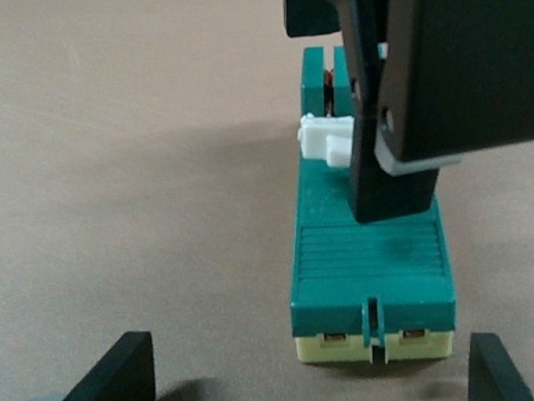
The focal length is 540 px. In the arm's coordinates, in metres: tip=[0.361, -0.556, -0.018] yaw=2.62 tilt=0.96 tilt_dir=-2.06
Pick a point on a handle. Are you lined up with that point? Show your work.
Handle: at (323, 138)
Where the gripper would land if lowered straight down: (311, 364)
Gap right in the picture ~ 0.006 m
Gap up in the picture ~ 0.037 m
Picture right, in the arm's axes = (cos(yaw), sin(yaw)) = (cos(2.62), sin(2.62)) = (-0.867, 0.498)
Picture up, in the arm's axes = (-sin(yaw), cos(yaw)) = (-0.498, -0.867)
Move = gap right * picture right + gap up * picture up = 0.006 * (-0.867, 0.498) + 0.037 * (-0.498, -0.867) = (-0.024, -0.029) m
New position = tip + move = (0.361, -0.556) + (-0.024, -0.029) = (0.337, -0.585) m
Distance to move = sqrt((-0.024)**2 + (-0.029)**2) = 0.038 m
Lined up (within 0.02 m)? 0.038 >= 0.02, so no
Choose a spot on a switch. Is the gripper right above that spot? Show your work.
Switch: at (373, 265)
Where the gripper would land if lowered straight down: (311, 364)
Gap right in the picture ~ 0.020 m
Gap up in the picture ~ 0.008 m
Picture right, in the arm's axes = (cos(yaw), sin(yaw)) = (cos(2.62), sin(2.62)) = (-0.867, 0.498)
Picture up, in the arm's axes = (-sin(yaw), cos(yaw)) = (-0.498, -0.867)
Move = gap right * picture right + gap up * picture up = 0.020 * (-0.867, 0.498) + 0.008 * (-0.498, -0.867) = (-0.021, 0.003) m
New position = tip + move = (0.361, -0.556) + (-0.021, 0.003) = (0.340, -0.553) m
Distance to move = sqrt((-0.021)**2 + 0.003**2) = 0.021 m
Lined up (within 0.02 m)? 0.021 >= 0.02, so no
